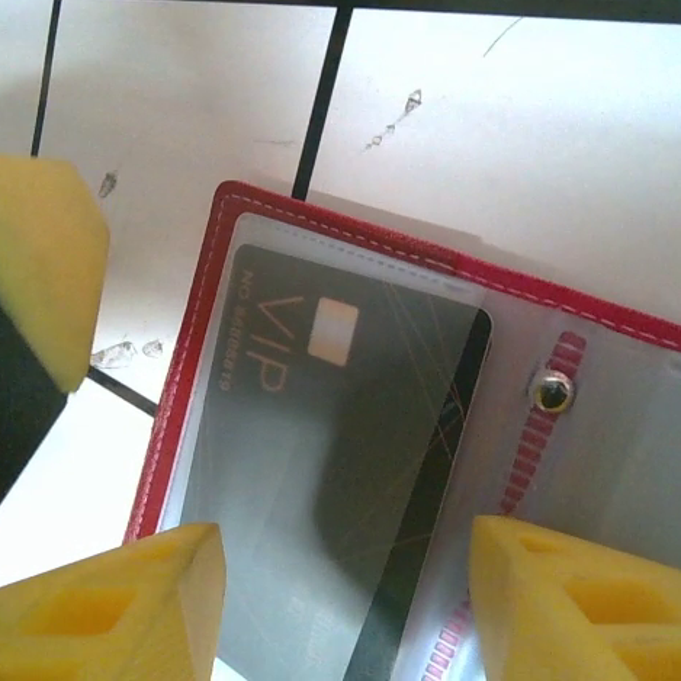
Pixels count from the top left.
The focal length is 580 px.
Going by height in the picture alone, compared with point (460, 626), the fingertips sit higher.
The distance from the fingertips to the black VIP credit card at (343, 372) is 31 millimeters.
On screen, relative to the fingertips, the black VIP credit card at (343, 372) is higher.
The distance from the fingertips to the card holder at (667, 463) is 51 millimeters.
